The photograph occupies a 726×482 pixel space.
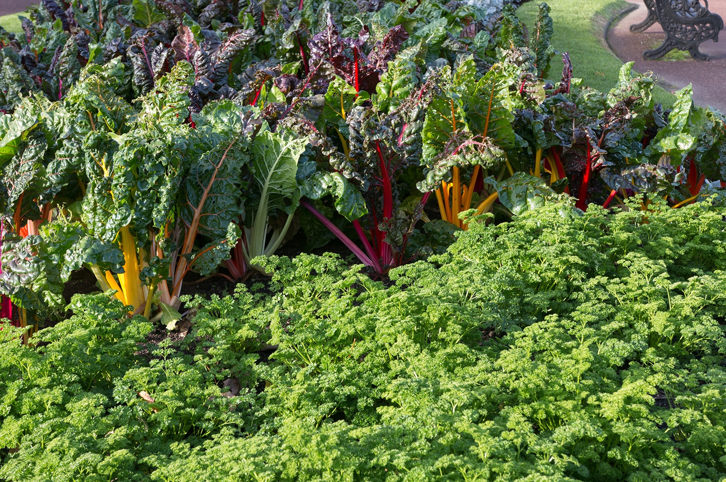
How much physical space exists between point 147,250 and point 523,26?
14.6 ft

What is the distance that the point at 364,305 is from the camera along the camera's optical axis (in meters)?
3.12

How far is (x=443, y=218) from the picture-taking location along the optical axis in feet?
14.9

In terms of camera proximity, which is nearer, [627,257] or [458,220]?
[627,257]

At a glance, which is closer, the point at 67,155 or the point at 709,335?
the point at 709,335

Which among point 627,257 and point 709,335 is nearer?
point 709,335

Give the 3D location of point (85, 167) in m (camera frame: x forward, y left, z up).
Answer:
(3.58, 1.62, 0.43)

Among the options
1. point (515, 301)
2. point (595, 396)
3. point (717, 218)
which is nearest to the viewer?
point (595, 396)

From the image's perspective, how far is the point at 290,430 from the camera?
223cm

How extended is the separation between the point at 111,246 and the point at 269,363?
109 centimetres

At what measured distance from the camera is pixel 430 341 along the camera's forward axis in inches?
122

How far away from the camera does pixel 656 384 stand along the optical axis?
97.9 inches

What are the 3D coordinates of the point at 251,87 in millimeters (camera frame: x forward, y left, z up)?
(4691, 854, 1181)

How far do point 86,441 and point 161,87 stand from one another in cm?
248

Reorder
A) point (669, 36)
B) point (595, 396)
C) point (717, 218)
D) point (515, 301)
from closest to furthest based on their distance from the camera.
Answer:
point (595, 396) → point (515, 301) → point (717, 218) → point (669, 36)

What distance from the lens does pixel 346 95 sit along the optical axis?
4.36 meters

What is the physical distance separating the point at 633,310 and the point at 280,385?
1833 millimetres

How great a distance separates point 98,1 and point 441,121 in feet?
16.7

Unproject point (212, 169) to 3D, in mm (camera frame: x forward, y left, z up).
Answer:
(3805, 937, 448)

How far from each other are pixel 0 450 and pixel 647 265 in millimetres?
3377

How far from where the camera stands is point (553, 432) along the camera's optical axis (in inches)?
93.1

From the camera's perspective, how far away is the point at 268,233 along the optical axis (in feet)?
15.6

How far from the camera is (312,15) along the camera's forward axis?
6246mm
